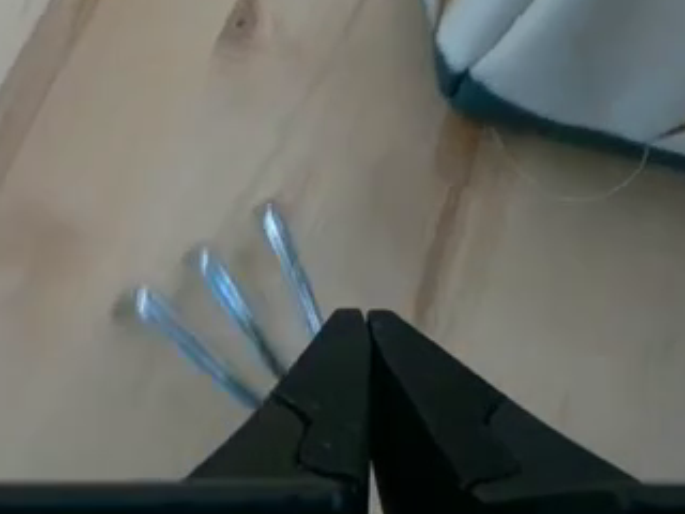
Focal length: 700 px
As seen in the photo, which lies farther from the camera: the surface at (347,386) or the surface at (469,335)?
the surface at (469,335)
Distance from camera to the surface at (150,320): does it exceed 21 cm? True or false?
false
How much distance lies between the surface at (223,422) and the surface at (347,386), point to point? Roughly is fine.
~9 cm
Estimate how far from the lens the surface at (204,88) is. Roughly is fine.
~18 cm
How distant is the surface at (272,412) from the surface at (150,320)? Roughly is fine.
~10 cm
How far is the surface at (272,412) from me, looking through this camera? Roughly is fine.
~7 cm
